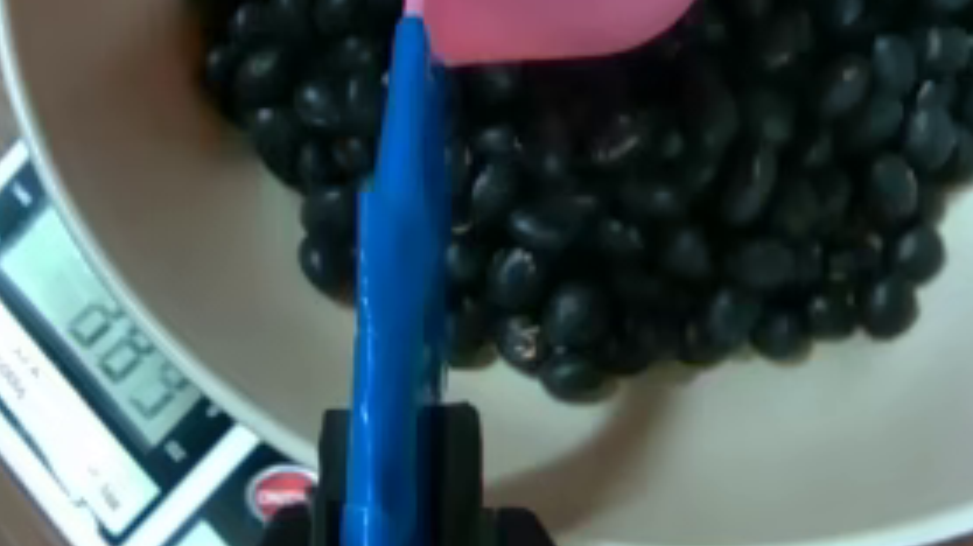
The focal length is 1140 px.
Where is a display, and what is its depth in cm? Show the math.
Position in the image: (47, 274)
Endpoints: (18, 239), (176, 422)
Size in pixels = √((176 - 18)² + (422 - 239)²) = 242 px
True size ≈ 4.9 cm
Depth = focal length × true size / size in pixels = 1140 × 4.9 / 242 = 23.1 cm
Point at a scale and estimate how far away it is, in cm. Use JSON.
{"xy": [155, 481], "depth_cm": 20.9}
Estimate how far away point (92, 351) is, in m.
0.217
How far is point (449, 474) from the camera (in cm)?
9.0
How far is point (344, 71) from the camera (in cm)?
17.4
